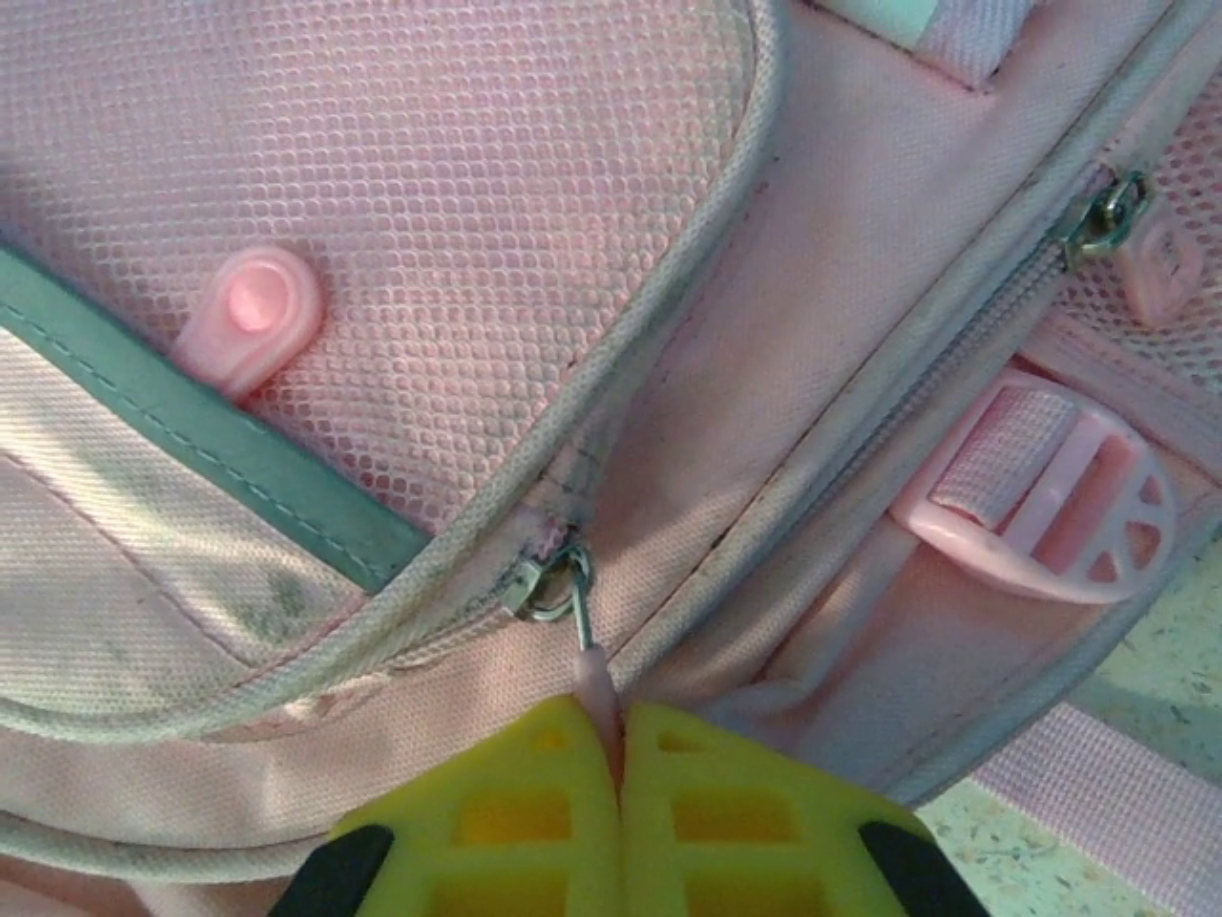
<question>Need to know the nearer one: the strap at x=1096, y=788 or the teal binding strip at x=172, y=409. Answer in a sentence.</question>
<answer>The strap at x=1096, y=788 and the teal binding strip at x=172, y=409 differ in depth, and the closer of them is the teal binding strip.</answer>
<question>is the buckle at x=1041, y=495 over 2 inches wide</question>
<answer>no</answer>
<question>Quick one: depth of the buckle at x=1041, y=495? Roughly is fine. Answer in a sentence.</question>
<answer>The camera is separated from the buckle at x=1041, y=495 by 4 inches.</answer>
